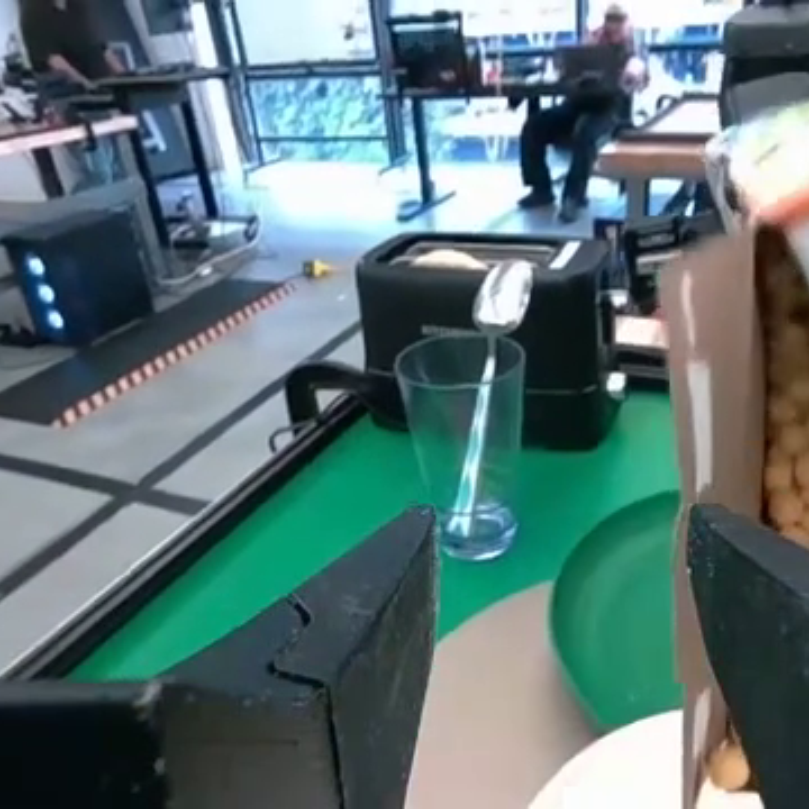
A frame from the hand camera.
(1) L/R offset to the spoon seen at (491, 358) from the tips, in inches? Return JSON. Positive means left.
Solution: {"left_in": 0.6}
